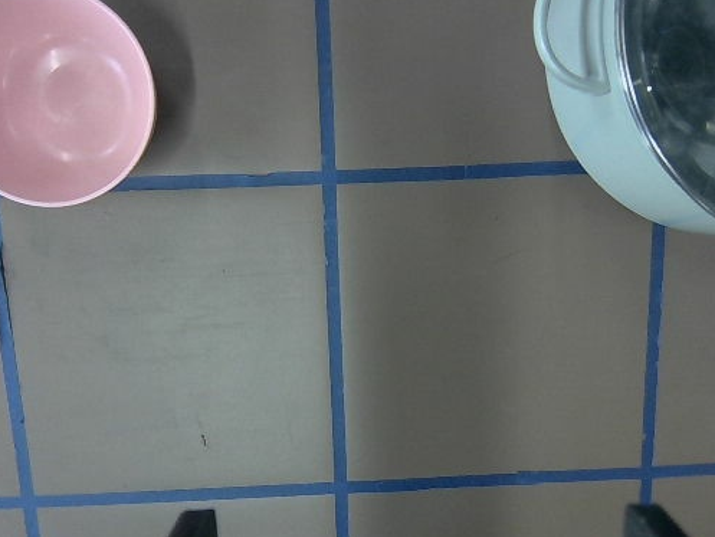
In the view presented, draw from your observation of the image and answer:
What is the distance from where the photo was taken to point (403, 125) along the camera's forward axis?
0.472m

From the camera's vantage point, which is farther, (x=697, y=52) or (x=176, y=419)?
(x=176, y=419)

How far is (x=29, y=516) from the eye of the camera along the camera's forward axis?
1.688 ft

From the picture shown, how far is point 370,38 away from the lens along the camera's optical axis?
463 mm

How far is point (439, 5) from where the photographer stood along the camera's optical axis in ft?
1.509

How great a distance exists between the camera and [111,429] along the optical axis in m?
0.504

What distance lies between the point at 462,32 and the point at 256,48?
0.143 meters

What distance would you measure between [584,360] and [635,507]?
1.253 feet

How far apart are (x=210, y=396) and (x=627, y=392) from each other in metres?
0.317

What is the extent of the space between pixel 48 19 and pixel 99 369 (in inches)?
9.63

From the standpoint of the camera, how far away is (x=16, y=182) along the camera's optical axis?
44.0cm

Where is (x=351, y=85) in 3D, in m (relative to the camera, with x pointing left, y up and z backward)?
(0.004, 0.128, -0.468)

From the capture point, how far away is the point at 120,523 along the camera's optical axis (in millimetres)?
516

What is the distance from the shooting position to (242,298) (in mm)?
490

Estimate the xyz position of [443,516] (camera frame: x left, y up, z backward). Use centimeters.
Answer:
(-6.8, -19.4, -51.9)

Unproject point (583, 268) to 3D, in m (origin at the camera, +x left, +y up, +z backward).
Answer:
(-0.167, 0.000, -0.490)

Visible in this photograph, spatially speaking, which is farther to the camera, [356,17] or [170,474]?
[170,474]

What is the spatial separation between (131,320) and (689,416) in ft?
1.411

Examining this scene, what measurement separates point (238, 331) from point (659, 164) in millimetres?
304

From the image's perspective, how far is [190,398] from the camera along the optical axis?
1.644ft

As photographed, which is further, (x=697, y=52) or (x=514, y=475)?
(x=514, y=475)
